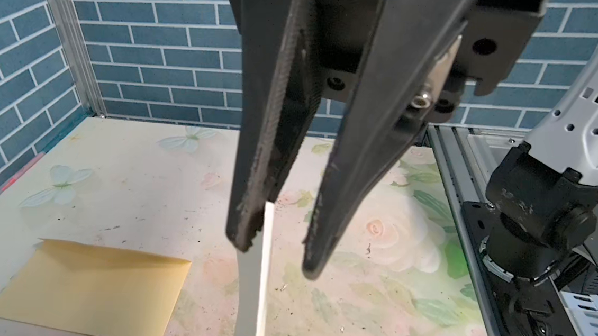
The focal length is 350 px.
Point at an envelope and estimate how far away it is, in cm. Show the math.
Position in the image: (92, 296)
Edge pixels: (79, 333), (97, 246)
Span in pixels = √((97 - 79)² + (333 - 246)²) = 89 px
Actual span ≈ 11.3 cm
Distance = focal length × actual span / span in pixels = 350 × 11.3 / 89 = 44.4 cm
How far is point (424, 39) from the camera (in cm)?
8.7
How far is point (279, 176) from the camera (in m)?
0.121
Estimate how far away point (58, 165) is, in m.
0.650
